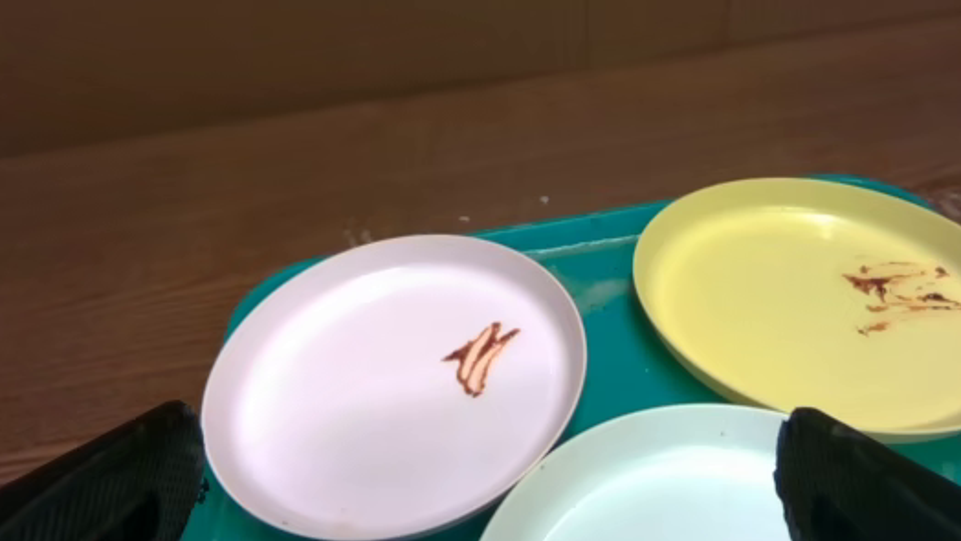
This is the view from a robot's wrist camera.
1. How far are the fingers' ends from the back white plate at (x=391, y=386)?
It's 0.217 m.
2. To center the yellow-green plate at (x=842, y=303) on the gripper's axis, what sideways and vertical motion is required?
It's 0.188 m right and 0.104 m down.
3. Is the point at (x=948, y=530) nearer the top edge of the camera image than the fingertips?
No.
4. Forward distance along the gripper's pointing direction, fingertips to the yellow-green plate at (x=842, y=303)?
Approx. 0.194 m.
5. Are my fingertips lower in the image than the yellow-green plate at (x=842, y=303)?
Yes.
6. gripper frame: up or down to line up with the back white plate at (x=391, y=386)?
You'd move down.
